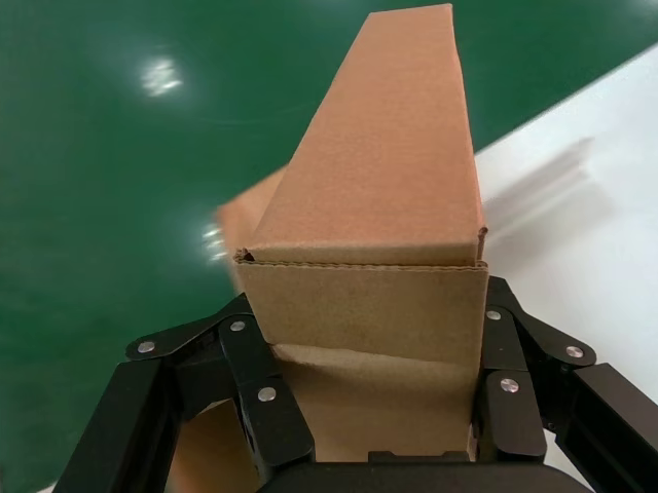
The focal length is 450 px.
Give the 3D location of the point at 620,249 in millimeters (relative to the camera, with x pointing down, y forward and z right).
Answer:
(3, 509, 348)

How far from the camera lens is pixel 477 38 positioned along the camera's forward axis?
59.1cm

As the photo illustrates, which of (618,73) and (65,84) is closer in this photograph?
(618,73)

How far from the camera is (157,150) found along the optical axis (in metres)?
0.69

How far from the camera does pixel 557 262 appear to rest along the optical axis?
53.5 cm

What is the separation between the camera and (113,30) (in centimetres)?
71.0

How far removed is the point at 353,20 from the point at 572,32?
0.932ft

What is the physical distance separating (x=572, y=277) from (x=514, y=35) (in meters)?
0.32

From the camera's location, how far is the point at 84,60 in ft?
2.38

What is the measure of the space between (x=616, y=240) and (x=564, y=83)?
0.691 feet

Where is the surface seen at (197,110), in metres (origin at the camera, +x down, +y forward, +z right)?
(-0.200, 0.673, -0.191)

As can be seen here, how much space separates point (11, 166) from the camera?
0.77 metres

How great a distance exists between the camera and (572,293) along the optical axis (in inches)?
20.78

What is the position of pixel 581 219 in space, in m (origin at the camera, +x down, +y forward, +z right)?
(-0.033, 0.528, 0.310)

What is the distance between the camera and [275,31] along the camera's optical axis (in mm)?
641

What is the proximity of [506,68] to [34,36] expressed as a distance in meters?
0.74

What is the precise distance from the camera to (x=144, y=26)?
0.69 meters

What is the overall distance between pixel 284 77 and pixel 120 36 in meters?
0.28

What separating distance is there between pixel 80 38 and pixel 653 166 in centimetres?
83.7

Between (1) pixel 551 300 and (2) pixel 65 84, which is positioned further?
(2) pixel 65 84
